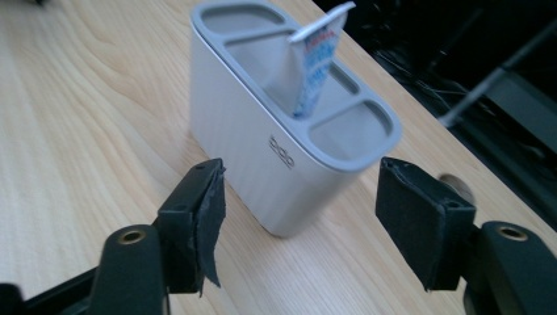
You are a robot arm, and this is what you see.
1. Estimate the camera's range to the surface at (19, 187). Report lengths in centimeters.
About 19.9 centimetres.
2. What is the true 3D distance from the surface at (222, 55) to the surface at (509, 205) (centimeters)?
About 37.8 centimetres.
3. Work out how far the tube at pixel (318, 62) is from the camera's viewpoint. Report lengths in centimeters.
About 14.6 centimetres.
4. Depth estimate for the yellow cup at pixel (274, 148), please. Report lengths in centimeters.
I don't see the yellow cup anywhere in the frame.
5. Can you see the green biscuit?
No.
